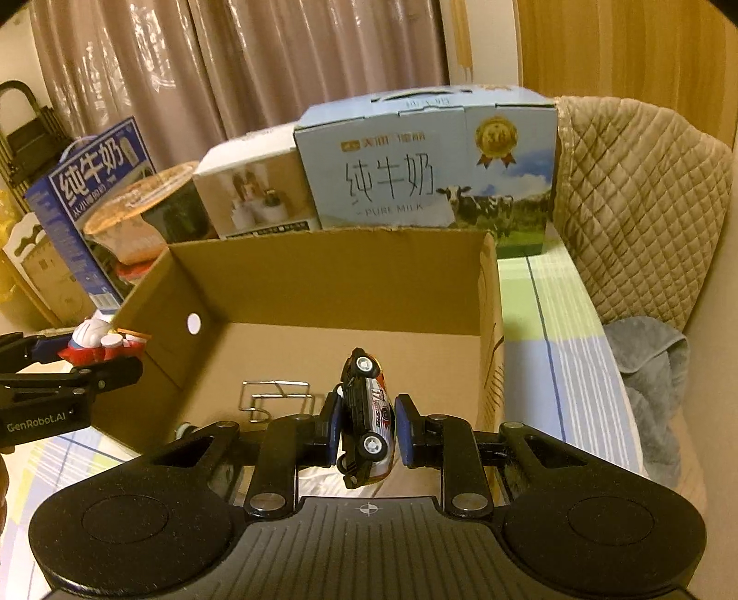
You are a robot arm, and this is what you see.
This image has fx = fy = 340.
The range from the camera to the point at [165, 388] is 33 cm.
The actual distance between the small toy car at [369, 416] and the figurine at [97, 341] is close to 19 cm.
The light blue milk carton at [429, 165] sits 33 cm from the camera.
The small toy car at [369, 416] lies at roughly 12 cm from the camera.
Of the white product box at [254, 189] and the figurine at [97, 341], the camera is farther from the white product box.
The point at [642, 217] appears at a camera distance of 41 cm.
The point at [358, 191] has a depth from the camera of 35 cm.
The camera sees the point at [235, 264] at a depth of 33 cm.
